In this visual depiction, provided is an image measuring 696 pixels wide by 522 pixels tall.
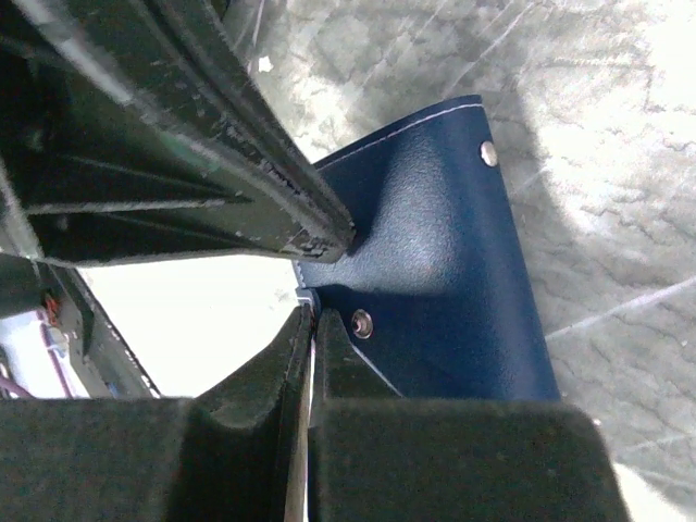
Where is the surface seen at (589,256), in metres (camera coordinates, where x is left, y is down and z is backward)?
(-0.062, -0.001, -0.121)

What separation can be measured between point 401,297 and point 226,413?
76 millimetres

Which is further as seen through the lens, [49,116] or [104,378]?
[104,378]

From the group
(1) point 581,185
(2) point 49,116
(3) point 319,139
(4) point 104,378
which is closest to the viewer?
(2) point 49,116

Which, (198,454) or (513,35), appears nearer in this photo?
(198,454)

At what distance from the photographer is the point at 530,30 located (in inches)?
4.63

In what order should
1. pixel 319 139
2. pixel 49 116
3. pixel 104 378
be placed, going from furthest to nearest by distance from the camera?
pixel 104 378 → pixel 319 139 → pixel 49 116

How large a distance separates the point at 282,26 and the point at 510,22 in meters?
0.09

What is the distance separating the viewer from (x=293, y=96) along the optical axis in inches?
7.01

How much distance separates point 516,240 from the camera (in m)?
0.12

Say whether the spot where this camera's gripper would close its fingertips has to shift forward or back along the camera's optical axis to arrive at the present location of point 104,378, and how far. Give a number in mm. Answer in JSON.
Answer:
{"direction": "forward", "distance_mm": 272}

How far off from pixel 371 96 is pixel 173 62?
0.08 m

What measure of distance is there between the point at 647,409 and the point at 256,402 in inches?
4.05

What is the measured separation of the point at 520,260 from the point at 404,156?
0.04 meters

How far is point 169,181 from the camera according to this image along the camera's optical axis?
0.11 metres

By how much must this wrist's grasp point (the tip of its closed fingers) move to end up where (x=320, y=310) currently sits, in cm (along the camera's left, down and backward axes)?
(-0.1, -0.2, -0.8)

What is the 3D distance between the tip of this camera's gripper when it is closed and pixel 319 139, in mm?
68

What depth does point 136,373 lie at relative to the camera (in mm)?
367

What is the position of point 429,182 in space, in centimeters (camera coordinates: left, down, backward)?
(-2.1, -2.0, -12.3)

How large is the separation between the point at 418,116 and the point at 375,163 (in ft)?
0.06

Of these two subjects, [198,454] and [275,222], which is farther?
[275,222]

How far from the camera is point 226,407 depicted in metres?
0.07

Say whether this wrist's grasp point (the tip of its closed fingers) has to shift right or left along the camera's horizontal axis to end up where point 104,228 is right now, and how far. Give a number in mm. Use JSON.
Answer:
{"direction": "left", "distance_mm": 54}

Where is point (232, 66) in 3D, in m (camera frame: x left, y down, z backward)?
(0.026, -0.043, -0.103)

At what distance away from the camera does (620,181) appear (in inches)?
4.43

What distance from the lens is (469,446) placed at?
0.03m

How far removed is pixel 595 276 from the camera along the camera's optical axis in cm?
12.2
